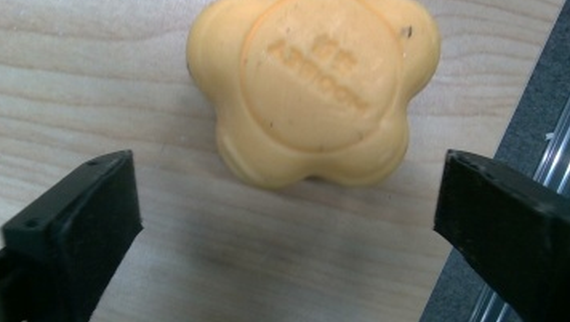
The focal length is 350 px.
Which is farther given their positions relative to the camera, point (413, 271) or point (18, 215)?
point (413, 271)

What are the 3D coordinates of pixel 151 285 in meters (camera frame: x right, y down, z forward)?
(-0.048, 0.044, 0.122)

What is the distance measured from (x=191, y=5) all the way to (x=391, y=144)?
75 millimetres

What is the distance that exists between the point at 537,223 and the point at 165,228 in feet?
0.338

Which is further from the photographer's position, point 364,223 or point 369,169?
point 364,223

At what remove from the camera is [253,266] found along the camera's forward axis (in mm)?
125

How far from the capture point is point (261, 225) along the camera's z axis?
0.122 m

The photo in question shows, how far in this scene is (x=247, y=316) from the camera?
0.420ft

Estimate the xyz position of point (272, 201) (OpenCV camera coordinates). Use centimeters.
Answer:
(-0.4, 1.4, 12.1)

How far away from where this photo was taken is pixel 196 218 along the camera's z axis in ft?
0.392

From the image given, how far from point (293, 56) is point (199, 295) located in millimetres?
91

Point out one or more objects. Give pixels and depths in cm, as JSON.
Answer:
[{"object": "wooden table", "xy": [50, 60], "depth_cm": 10.6}, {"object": "orange flower-shaped soap", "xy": [314, 76], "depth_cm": 8.2}]

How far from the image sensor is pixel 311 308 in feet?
0.427

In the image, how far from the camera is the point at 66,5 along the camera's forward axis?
10.4cm

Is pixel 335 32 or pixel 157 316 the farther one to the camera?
pixel 157 316

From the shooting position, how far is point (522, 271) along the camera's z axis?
0.070 m

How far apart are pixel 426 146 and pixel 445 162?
0.036 meters

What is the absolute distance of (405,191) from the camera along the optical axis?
0.413ft
